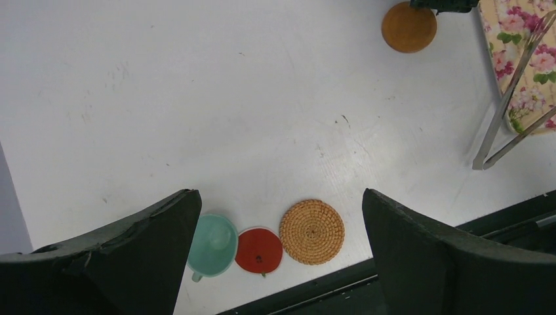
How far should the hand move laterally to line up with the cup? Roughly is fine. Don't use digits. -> Four inches to the left.
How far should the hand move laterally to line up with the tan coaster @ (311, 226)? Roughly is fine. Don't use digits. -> Two inches to the right.
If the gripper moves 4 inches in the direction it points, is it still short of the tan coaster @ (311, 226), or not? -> Yes.
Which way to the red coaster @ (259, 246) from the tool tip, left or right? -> Left.
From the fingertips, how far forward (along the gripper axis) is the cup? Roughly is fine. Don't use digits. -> Four inches.
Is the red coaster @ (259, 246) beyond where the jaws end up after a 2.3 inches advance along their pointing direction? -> Yes.
